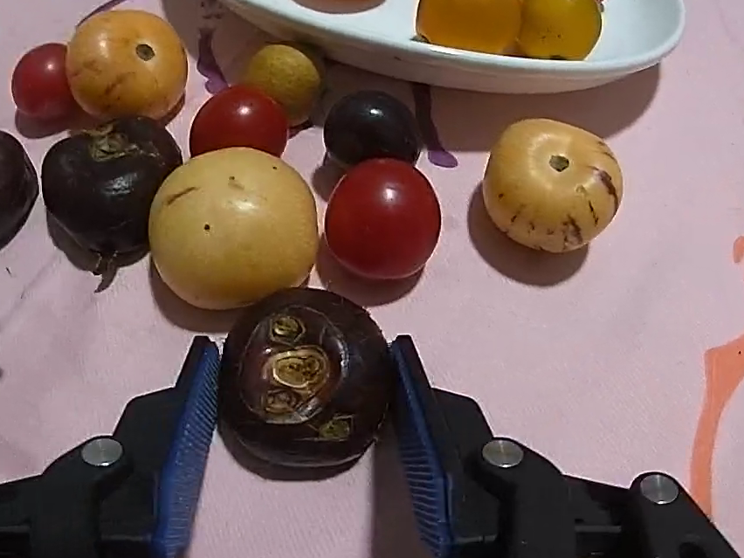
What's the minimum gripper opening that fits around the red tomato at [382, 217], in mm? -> It's about 30 mm across.
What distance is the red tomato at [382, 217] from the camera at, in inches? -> 5.1 in or so.
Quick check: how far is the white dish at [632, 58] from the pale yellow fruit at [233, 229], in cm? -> 14.9 cm or so.
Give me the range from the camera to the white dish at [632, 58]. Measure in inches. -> About 6.2 in from the camera.
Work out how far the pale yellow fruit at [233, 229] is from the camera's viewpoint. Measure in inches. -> I'd say 4.7 in.
